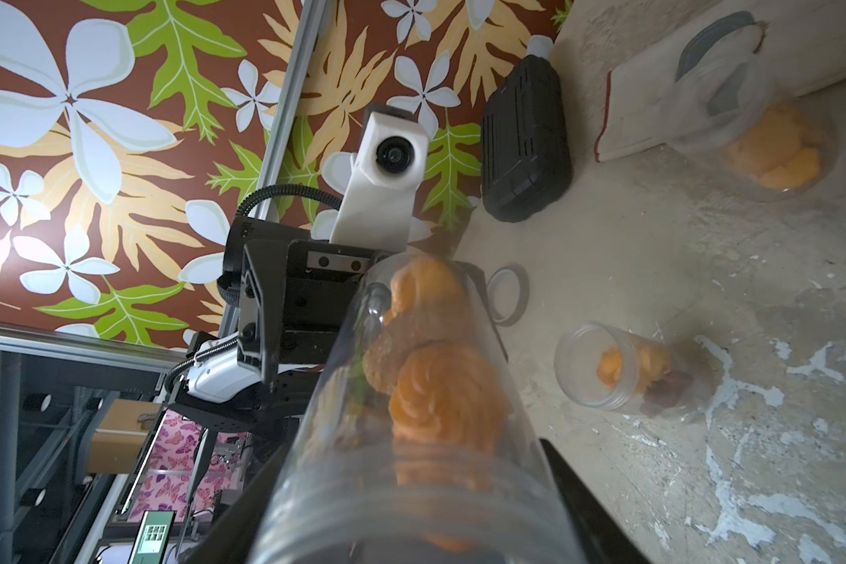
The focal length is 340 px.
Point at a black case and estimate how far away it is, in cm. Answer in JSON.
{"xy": [526, 164], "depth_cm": 49.2}
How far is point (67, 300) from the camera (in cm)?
62.6
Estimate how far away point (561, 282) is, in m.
0.471
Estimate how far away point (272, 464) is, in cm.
8.4
